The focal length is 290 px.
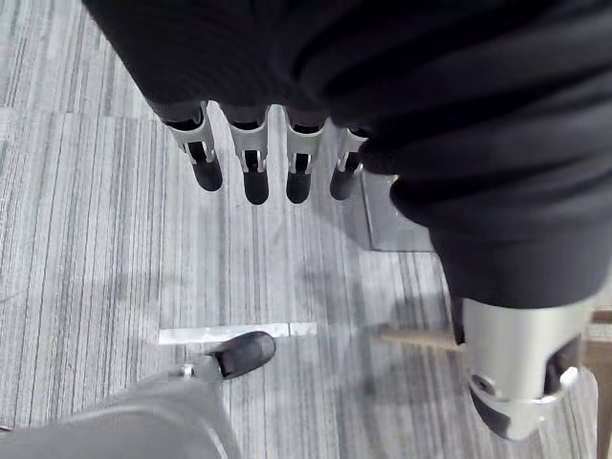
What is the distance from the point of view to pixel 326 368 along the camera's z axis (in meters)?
0.60

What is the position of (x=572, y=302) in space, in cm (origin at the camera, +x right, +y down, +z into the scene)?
(6.4, 1.6, 7.1)

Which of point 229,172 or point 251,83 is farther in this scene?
point 229,172

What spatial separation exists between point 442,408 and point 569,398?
363 millimetres

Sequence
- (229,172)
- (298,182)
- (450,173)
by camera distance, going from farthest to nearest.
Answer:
1. (229,172)
2. (298,182)
3. (450,173)

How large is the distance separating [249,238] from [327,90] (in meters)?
0.60

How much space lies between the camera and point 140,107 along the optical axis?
0.66 meters

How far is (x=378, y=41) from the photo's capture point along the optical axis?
0.155 feet

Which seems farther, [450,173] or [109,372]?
[109,372]

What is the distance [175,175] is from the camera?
2.096ft

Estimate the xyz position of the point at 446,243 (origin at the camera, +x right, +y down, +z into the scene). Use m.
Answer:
(0.036, 0.001, 0.078)

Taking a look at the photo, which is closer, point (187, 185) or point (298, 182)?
point (298, 182)

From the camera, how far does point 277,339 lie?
23.59 inches

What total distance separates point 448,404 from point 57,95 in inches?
43.02

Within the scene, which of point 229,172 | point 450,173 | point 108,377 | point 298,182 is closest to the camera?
point 450,173

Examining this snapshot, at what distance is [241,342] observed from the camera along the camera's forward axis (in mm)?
548

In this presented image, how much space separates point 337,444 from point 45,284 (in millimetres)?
636

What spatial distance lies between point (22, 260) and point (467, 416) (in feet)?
3.16

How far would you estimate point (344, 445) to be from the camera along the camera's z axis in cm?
57.7

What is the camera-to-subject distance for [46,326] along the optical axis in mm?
526

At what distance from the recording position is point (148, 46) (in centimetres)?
6.1

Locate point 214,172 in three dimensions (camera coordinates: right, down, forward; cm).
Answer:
(-5.5, -3.7, 16.2)

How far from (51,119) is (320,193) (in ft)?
1.97
